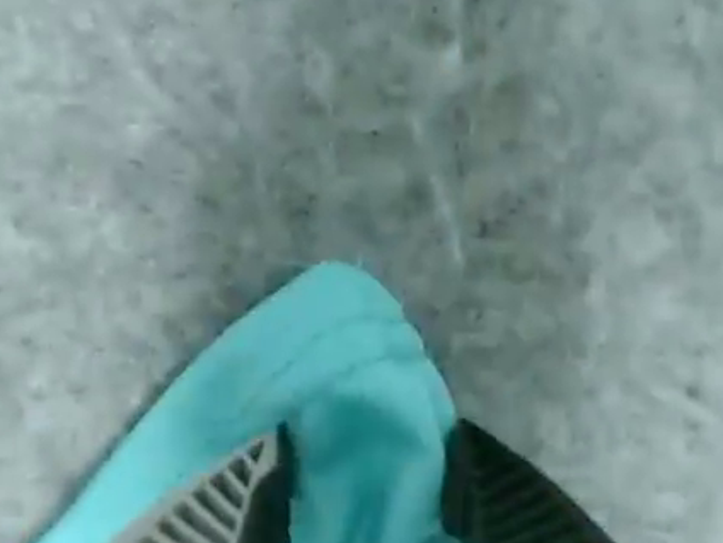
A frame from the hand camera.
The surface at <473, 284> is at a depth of 5.5 inches.
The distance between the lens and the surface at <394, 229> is 5.4 inches.
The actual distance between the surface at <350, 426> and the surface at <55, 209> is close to 2.4 inches.
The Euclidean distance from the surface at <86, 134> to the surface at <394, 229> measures 2.1 inches.
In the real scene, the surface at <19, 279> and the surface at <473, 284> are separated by 3.1 inches, point to point.
